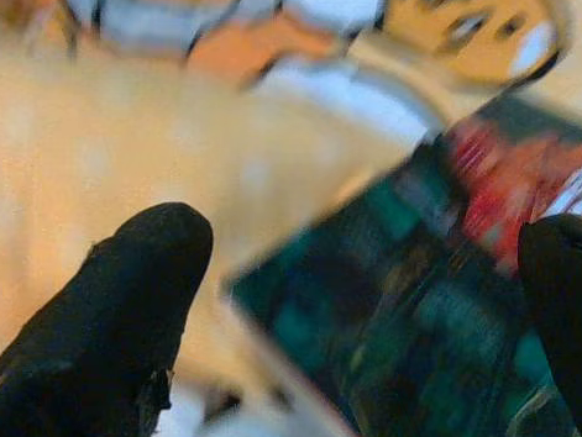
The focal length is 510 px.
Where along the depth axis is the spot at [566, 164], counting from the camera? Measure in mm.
234 mm.
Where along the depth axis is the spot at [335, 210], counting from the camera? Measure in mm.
202 mm.
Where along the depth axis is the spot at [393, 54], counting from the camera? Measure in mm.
315 mm.
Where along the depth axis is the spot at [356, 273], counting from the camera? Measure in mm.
186 mm.
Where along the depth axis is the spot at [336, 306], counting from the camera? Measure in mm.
178 mm.
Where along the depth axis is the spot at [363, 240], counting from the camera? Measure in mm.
196 mm.
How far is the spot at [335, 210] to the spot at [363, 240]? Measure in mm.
17 mm.
